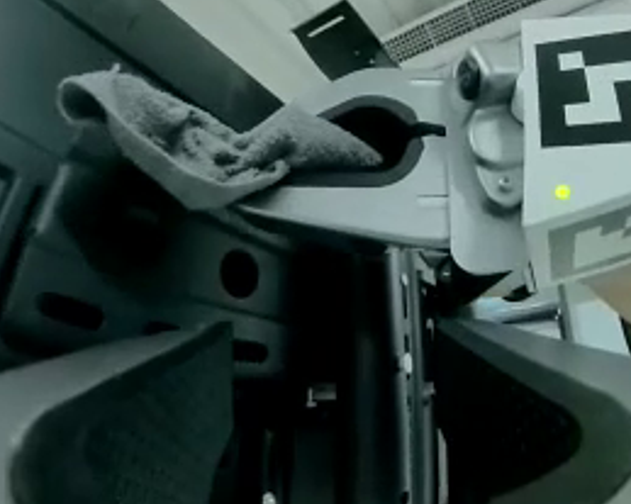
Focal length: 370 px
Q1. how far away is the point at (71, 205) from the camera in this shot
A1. 16.0 cm

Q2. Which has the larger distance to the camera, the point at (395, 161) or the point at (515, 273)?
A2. the point at (395, 161)

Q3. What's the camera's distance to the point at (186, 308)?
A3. 20.0 cm

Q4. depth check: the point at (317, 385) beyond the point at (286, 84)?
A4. no

